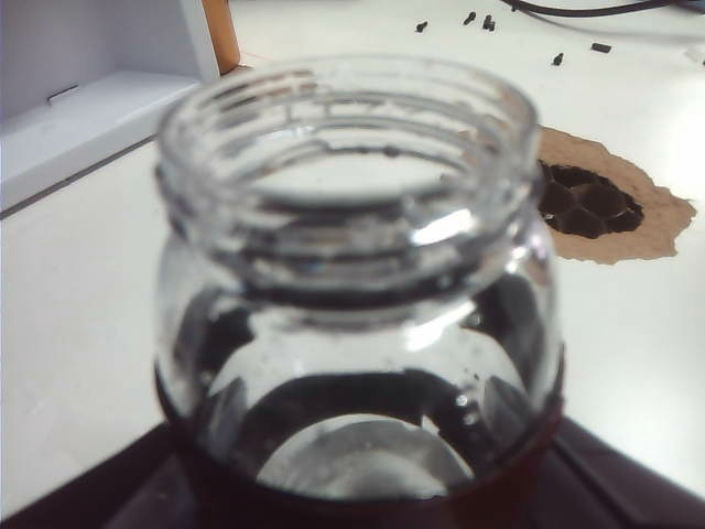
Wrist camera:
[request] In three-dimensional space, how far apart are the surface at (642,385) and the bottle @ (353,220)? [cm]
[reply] 13.6 centimetres
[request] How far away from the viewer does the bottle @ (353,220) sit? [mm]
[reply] 240 millimetres
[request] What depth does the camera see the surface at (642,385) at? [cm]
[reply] 17.6 centimetres
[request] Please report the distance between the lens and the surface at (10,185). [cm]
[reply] 25.2 centimetres
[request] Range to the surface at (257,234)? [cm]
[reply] 23.9 centimetres
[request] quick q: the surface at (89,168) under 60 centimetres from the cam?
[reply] Yes
